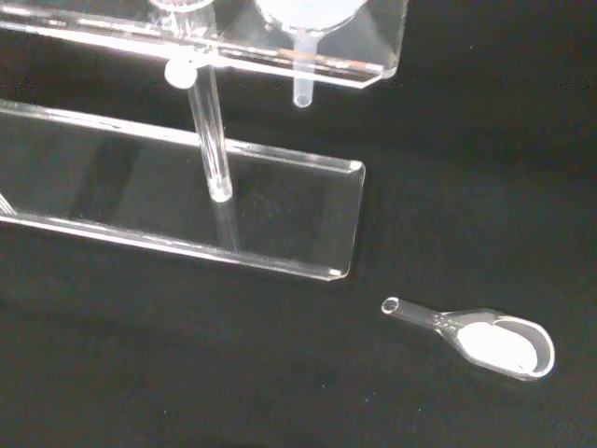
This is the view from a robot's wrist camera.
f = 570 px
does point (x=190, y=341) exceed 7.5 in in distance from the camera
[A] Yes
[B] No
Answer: [A]
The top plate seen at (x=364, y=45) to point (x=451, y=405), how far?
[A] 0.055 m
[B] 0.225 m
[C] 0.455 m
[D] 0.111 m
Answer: [B]
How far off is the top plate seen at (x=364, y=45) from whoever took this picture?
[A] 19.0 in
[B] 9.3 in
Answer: [B]
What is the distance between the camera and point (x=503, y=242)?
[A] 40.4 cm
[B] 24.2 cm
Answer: [A]
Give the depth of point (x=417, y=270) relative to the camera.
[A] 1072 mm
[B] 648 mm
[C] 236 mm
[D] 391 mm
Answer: [D]
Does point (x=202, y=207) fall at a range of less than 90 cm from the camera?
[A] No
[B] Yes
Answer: [B]
